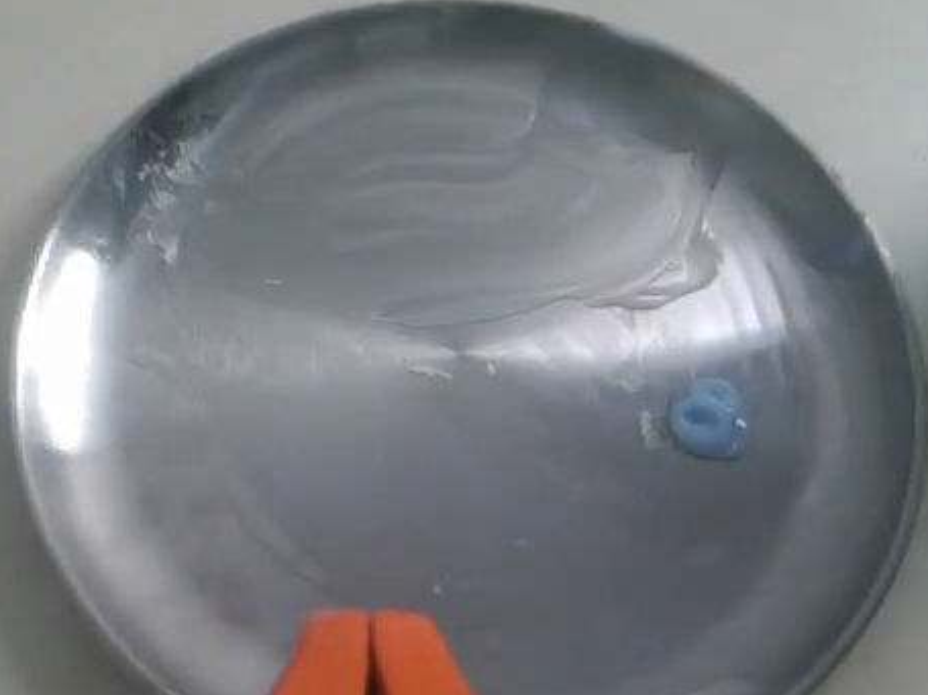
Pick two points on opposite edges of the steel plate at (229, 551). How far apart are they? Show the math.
Real size ≈ 25.8 cm
Opposite edges: (18, 304), (923, 478)
Size in the image = sqrt((923 - 18)^2 + (478 - 304)^2) = 922 px
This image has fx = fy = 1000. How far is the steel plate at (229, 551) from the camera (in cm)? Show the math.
Distance from the camera = focal length * real size / size in the image = 1000 * 25.8 / 922 = 28.0 cm
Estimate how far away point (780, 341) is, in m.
0.304
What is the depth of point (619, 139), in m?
0.332
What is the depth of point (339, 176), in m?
0.326
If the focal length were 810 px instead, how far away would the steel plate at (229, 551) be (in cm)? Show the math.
Distance from the camera = focal length * real size / size in the image = 810 * 25.8 / 922 = 22.7 cm
